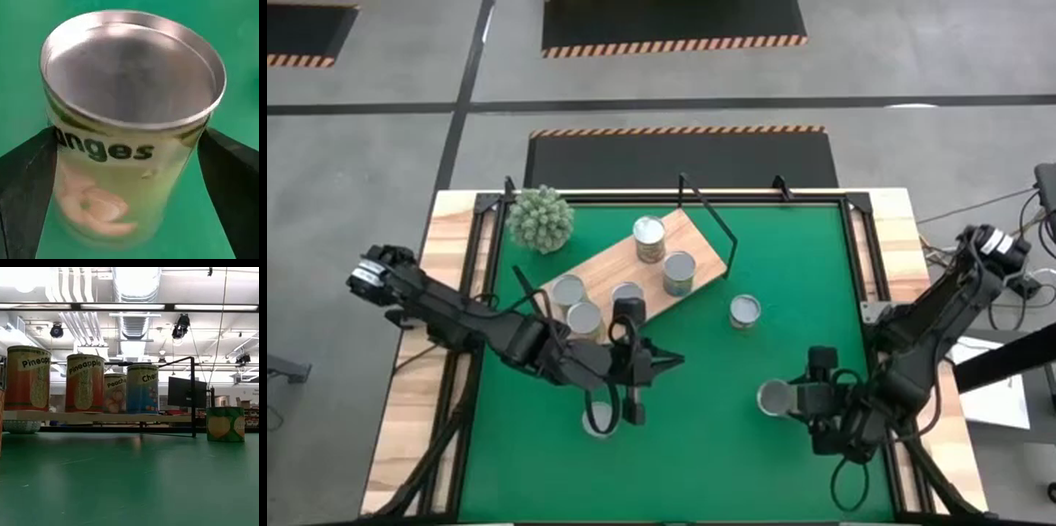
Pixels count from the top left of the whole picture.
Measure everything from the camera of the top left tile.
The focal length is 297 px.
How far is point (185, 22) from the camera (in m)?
0.230
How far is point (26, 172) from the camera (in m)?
0.075
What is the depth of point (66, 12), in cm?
21.6
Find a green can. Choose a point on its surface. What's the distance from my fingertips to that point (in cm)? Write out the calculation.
Where the fingertips would meet: pixel (135, 146), depth ≈ 10.9 cm
Green can: pixel (131, 115), depth ≈ 10.1 cm
Ahead = object depth - fingertip depth = 10.1 - 10.9 = -0.8 cm
Right of the fingertips ≈ -0.2 cm
Down from the fingertips ≈ -1.2 cm
Straight-line distance = √(ahead² + right² + down²) = √((-0.8)² + (-0.2)² + (-1.2)²) = 1.5 cm
